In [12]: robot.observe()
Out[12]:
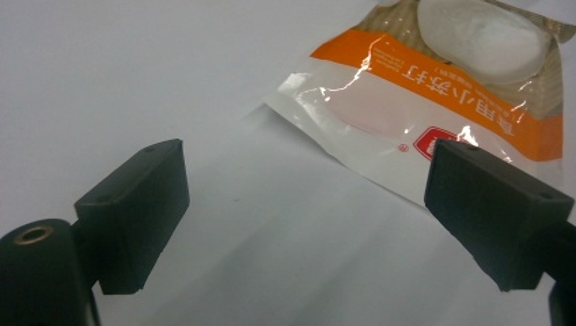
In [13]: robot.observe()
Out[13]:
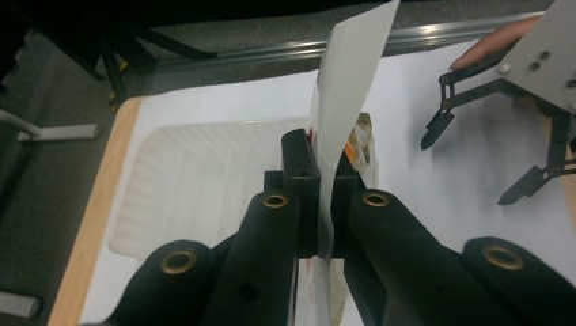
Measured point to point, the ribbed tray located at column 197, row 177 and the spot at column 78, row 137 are 141.4 cm apart.
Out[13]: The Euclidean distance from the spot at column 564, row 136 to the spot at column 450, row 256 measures 24.6 cm.
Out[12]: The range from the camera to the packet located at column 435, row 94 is 16.8 cm.
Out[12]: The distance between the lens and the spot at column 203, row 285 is 11.4 cm.
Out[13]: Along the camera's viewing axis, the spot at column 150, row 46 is 156.3 cm out.
